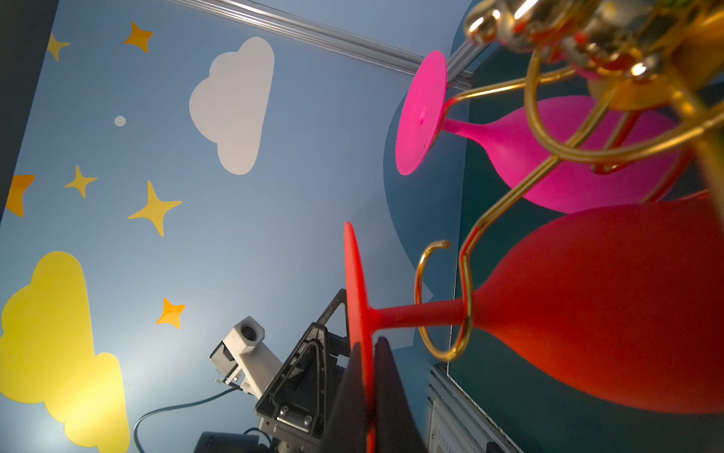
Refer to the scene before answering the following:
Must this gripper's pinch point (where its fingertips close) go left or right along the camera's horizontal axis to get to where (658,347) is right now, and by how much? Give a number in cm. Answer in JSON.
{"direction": "right", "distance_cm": 9.7}

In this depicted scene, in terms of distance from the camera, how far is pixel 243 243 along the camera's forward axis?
0.58 meters

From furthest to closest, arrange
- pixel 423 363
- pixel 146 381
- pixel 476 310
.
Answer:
pixel 423 363, pixel 146 381, pixel 476 310

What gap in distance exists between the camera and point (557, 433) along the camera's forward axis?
1.134 ft

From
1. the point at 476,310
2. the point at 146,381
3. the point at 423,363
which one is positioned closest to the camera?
the point at 476,310

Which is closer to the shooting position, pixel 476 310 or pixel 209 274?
pixel 476 310

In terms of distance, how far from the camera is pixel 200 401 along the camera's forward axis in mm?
543

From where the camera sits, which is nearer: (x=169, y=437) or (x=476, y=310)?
(x=476, y=310)

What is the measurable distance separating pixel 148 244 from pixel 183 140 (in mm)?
219

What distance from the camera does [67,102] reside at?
516 millimetres

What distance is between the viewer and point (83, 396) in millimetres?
497

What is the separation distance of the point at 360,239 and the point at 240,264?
28.3cm

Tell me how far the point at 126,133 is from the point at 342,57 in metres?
0.51

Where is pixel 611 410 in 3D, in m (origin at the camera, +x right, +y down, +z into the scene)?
(0.283, 0.218, 0.292)

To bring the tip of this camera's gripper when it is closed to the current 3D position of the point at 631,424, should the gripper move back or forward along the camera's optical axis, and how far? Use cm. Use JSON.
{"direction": "forward", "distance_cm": 18.0}

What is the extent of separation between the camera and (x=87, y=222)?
1.683ft

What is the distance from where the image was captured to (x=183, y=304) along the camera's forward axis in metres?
0.55

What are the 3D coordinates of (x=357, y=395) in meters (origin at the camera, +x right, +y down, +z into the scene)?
(-0.002, 0.043, 0.063)

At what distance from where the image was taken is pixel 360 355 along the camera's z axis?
0.07 metres

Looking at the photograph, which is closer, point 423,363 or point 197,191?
point 197,191

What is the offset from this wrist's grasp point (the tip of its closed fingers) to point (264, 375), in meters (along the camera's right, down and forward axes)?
(-0.101, 0.109, 0.164)

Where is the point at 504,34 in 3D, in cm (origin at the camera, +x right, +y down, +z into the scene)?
(4.1, -4.7, 7.4)

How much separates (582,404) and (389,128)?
1.950 ft

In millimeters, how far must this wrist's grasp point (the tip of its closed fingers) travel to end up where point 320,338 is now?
157

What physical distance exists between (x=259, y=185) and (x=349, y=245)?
1.786 feet

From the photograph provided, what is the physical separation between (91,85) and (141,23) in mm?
161

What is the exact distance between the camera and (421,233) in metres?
0.68
